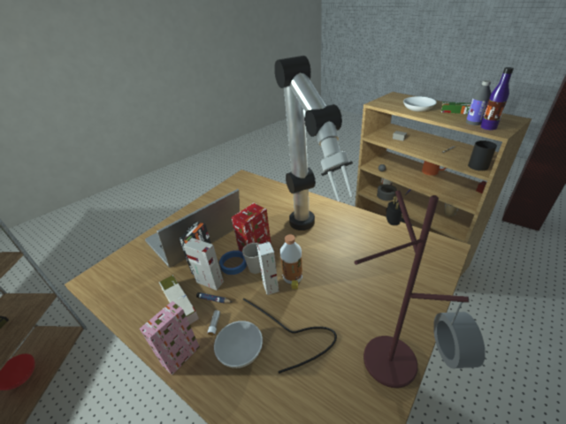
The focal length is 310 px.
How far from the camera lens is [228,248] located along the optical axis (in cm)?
115.8

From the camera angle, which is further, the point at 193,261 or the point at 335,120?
the point at 193,261

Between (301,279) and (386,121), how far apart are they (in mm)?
1226

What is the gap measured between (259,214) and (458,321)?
2.085 feet

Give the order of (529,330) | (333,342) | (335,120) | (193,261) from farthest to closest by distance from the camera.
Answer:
(529,330) → (193,261) → (335,120) → (333,342)

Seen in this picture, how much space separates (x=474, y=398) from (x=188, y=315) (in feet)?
4.16

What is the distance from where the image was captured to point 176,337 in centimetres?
76.2

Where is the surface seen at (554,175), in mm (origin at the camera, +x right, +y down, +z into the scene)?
(1634, -221, 1871)

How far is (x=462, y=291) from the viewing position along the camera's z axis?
1.75m

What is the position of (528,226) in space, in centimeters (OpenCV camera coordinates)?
(166.8, 9.9, 210.9)

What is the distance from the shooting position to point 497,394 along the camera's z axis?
1328mm

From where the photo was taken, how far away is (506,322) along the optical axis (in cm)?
158.4

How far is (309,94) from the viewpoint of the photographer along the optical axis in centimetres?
89.2

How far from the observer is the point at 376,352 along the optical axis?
0.79m

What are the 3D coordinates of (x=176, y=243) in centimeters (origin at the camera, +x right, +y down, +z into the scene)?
(-35.8, 10.6, 104.3)

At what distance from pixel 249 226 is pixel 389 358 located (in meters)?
0.55

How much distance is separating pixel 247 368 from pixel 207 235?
0.44m

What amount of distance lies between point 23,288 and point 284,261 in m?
2.02

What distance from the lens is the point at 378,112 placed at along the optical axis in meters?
1.73

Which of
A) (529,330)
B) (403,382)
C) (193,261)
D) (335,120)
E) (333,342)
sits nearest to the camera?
(403,382)

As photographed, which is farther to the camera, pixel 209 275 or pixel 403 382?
pixel 209 275

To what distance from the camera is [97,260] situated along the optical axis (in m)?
2.17

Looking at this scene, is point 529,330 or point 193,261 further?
point 529,330
